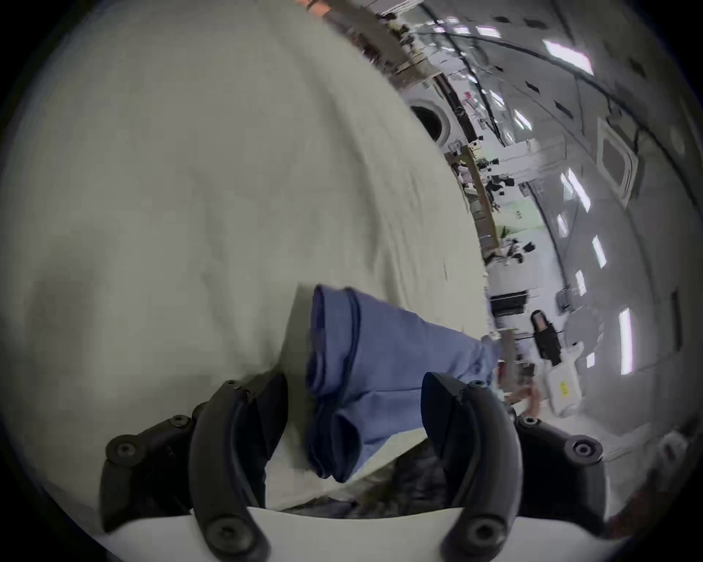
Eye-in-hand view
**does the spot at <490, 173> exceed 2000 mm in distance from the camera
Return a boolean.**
True

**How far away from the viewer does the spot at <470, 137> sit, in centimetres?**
Approximately 109.2 cm.

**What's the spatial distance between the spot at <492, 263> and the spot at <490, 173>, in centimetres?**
251.4 cm or so.

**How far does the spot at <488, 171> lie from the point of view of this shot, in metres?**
Estimated at 4.094 m.

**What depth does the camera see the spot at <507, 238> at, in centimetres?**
That's 369.3 cm.

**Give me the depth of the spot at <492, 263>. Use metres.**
3.781 m.

